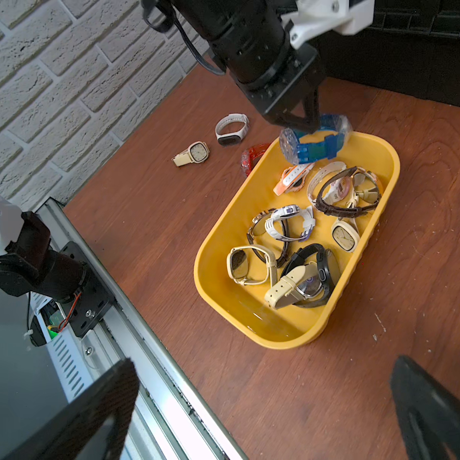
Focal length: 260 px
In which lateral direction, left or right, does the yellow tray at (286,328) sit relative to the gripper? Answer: Right, I think.
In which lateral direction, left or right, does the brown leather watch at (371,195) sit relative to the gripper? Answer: Right, I think.
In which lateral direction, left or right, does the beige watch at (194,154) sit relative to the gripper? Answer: Left, I think.
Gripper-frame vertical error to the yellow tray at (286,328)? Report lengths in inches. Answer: Move 5.3 in down.
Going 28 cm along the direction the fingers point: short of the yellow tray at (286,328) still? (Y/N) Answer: N
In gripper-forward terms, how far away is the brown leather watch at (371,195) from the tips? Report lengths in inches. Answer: Still 9.1 in.
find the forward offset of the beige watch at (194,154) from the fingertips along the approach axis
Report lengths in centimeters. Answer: I'd say 42.6 cm.
